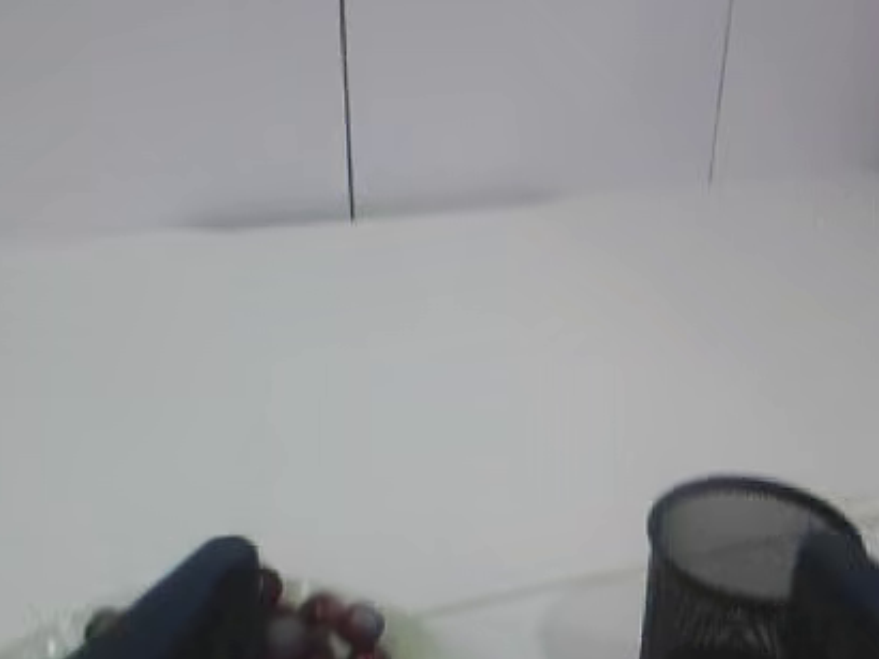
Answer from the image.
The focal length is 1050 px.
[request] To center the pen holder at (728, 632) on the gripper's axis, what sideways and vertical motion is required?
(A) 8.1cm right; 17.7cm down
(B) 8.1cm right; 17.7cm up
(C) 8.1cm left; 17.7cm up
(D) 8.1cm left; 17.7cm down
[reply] (A)
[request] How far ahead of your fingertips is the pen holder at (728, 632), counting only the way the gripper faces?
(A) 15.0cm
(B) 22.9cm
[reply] (B)
